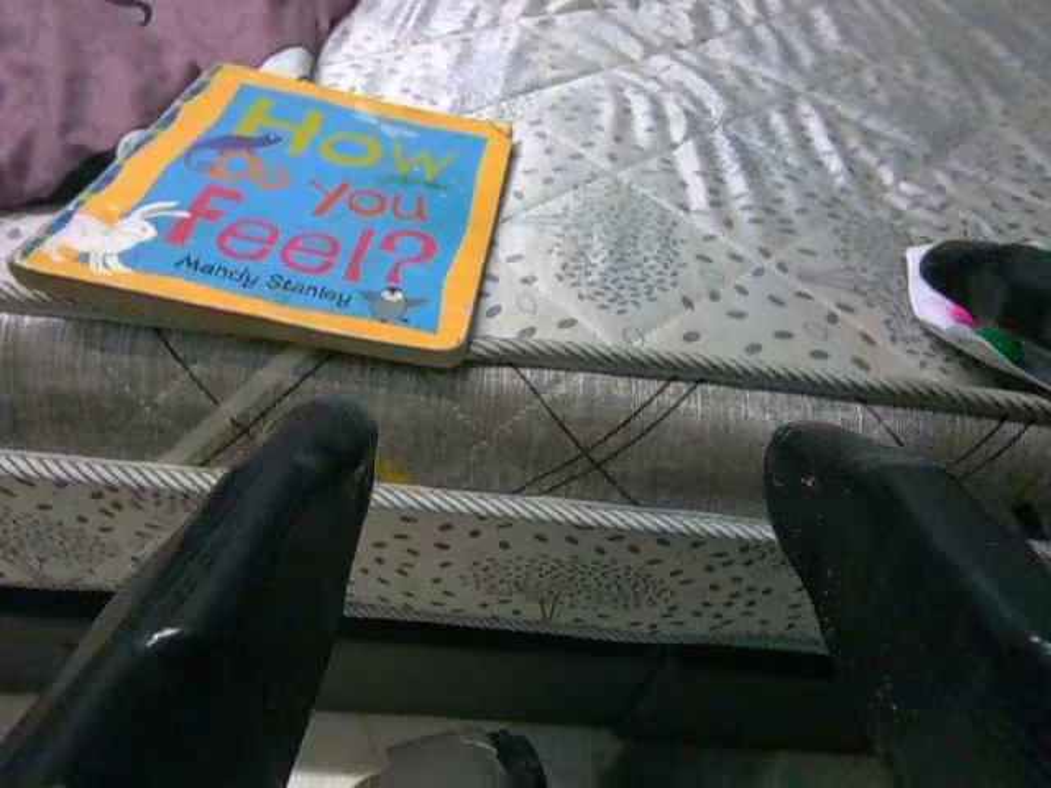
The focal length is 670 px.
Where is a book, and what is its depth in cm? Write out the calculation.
Pixel: (283, 209)
Opposite edges: (100, 175), (483, 259)
Size in pixels = √((483 - 100)² + (259 - 175)²) = 392 px
Real size ≈ 16.3 cm
Depth = focal length × real size / size in pixels = 670 × 16.3 / 392 = 27.9 cm
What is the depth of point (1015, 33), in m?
0.581
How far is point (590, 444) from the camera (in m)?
0.268
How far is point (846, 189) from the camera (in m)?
0.368
